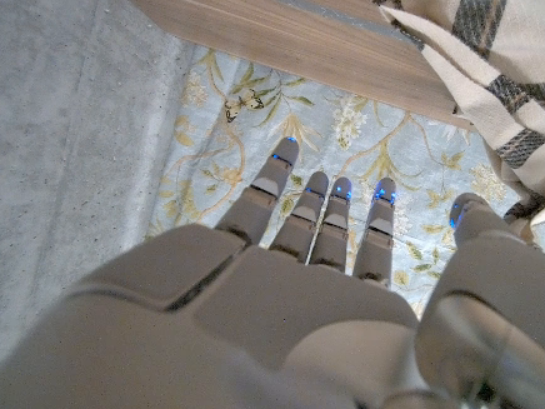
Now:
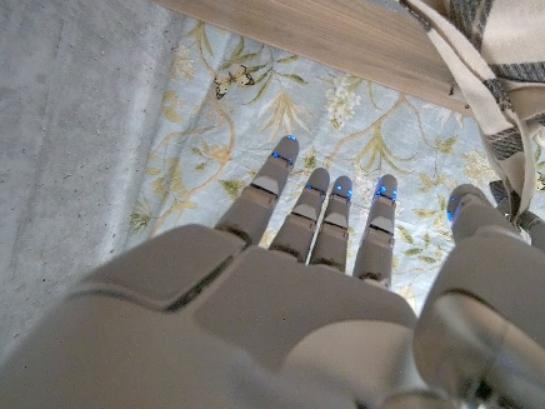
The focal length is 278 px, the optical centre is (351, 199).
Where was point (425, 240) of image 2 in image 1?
[434, 256]
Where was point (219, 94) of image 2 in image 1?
[229, 118]
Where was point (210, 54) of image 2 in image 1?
[221, 79]
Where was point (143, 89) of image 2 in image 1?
[156, 114]
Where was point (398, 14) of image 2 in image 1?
[404, 42]
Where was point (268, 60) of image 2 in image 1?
[276, 84]
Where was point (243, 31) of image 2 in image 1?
[252, 57]
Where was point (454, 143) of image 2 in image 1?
[460, 158]
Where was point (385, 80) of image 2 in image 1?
[391, 100]
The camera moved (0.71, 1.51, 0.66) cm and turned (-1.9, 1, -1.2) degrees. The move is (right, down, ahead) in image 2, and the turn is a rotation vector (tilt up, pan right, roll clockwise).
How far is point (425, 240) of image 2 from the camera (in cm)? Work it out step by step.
Match in image 1: (434, 256)
Lens distortion: small
Corrected for the turn = (434, 256) rotated by (1.9, -1, 1.2) degrees = (427, 248)
Parallax in y = 248 - 240 = 8 px, too small to triangulate
Depth by eye ≈ 62.0 cm
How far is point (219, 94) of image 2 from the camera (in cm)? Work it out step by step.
Match in image 1: (229, 118)
Lens distortion: small, but non-square pixels can throw off triangulation
Depth by eye ≈ 57.4 cm
